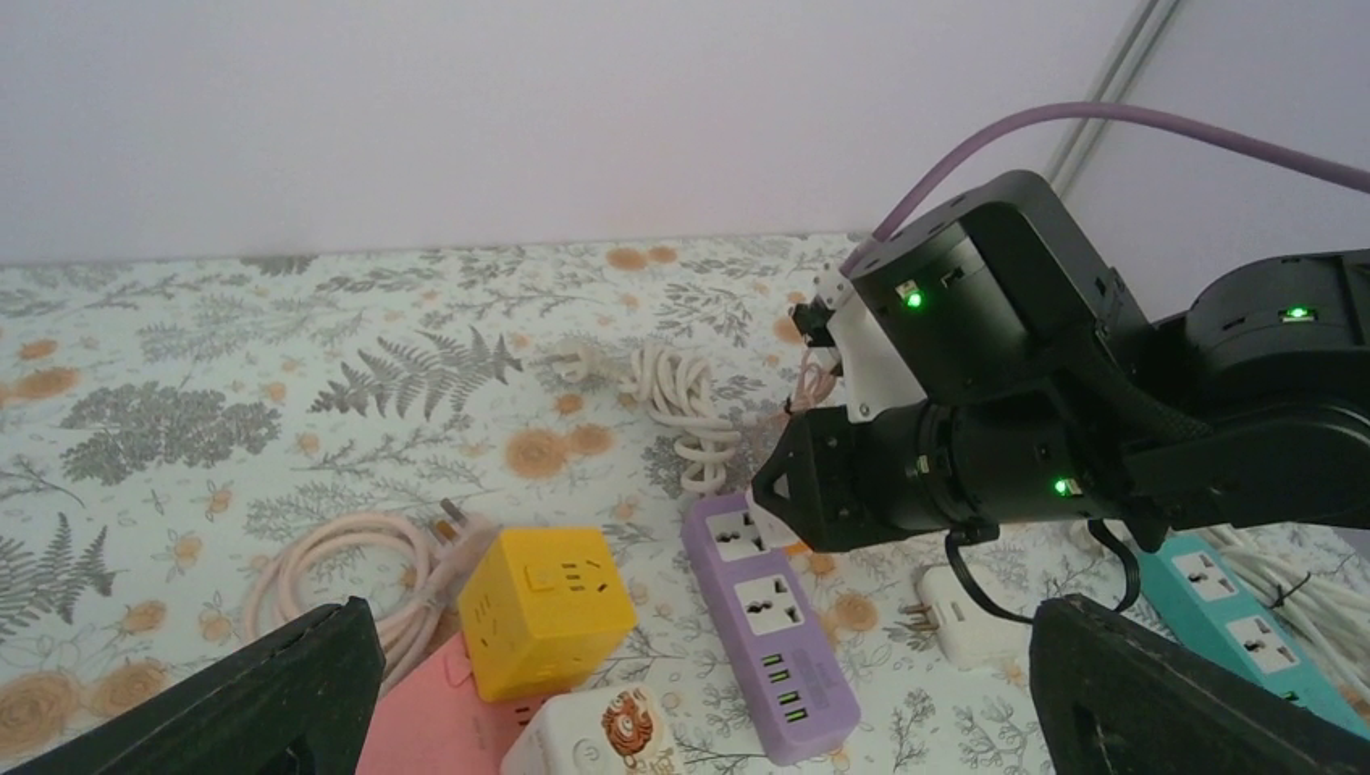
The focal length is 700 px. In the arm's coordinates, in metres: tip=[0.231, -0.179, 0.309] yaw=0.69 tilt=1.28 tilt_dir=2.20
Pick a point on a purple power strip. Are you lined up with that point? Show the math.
Purple power strip: pixel (802, 701)
Spot straight below the gripper: below the picture
Error right in the picture ~ 0.112 m
Error up in the picture ~ 0.117 m
Picture right, in the arm's axes = (cos(yaw), sin(yaw)) = (cos(0.69), sin(0.69)) = (0.771, 0.637)
Picture up, in the arm's axes = (-sin(yaw), cos(yaw)) = (-0.637, 0.771)
Move = error right * picture right + error up * picture up = 0.112 * (0.771, 0.637) + 0.117 * (-0.637, 0.771) = (0.012, 0.162) m
Target = tip + move = (0.231, -0.179) + (0.012, 0.162) = (0.243, -0.017) m
Length of the move = sqrt(0.012**2 + 0.162**2) = 0.162 m
Lined up (within 0.02 m)? 0.162 >= 0.02, so no
